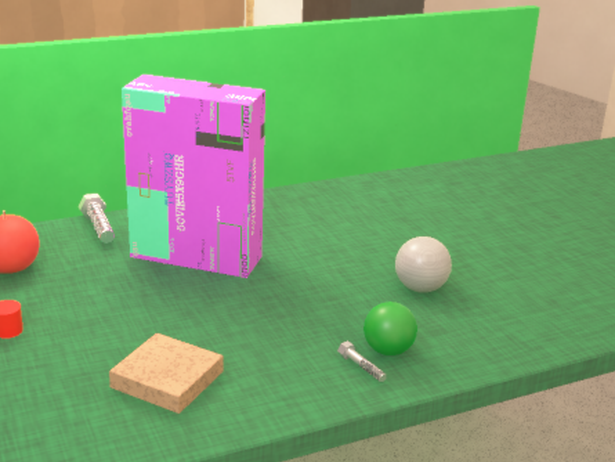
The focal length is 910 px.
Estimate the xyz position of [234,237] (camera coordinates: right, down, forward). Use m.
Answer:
(-0.088, 0.007, 1.090)

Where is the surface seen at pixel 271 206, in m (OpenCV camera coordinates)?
(-0.051, -0.034, 1.296)

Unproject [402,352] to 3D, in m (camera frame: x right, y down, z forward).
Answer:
(0.100, 0.127, 0.960)

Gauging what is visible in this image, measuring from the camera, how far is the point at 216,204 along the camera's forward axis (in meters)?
1.08

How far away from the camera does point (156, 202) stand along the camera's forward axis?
1099mm

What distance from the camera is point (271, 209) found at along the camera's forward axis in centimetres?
128.8

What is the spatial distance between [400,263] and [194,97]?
1.005 ft

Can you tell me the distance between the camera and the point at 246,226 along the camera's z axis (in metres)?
1.08

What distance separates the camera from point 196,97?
3.370 ft

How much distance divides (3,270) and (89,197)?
0.19 meters

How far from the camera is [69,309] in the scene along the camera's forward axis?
1.03 metres

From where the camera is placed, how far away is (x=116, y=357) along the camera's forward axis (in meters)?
0.95

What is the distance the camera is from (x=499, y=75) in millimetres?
1854

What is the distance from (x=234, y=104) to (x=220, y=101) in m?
0.02

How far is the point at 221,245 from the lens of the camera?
110.0cm

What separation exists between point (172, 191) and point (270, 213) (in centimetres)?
21.9
